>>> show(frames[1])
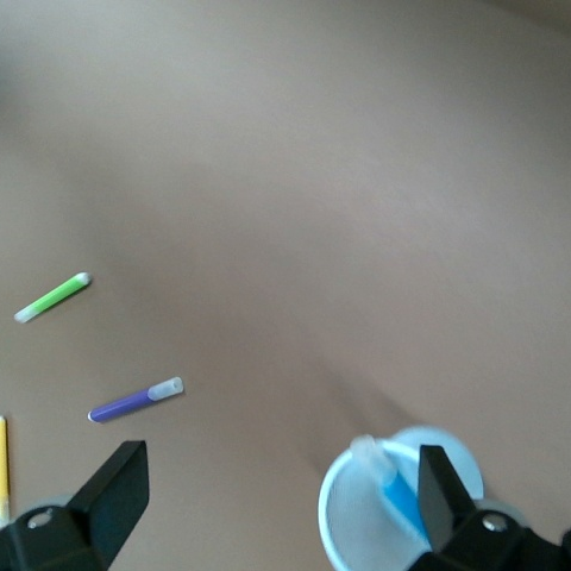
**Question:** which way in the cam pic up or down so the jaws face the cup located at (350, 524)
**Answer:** Down, as the camera sees it.

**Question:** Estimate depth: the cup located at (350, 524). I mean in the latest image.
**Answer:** I'd say 0.304 m.

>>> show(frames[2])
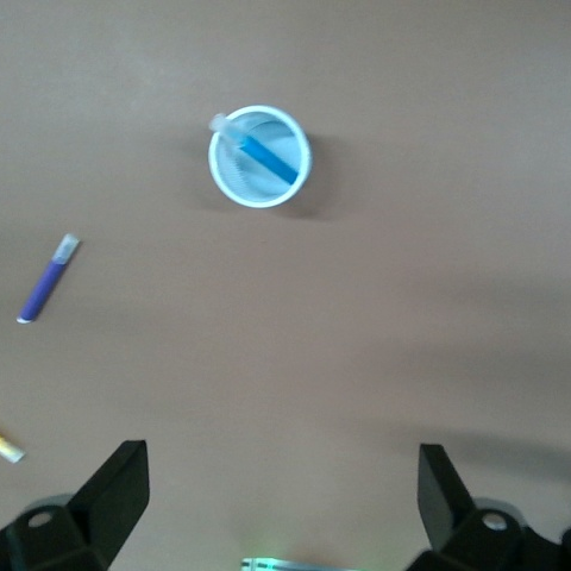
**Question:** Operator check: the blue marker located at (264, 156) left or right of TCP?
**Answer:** Pretty sure it's left.

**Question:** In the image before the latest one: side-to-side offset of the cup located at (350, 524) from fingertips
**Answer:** My estimate is 0.033 m right.

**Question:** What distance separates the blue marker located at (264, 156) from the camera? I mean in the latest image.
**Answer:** It's roughly 0.451 m from the lens.

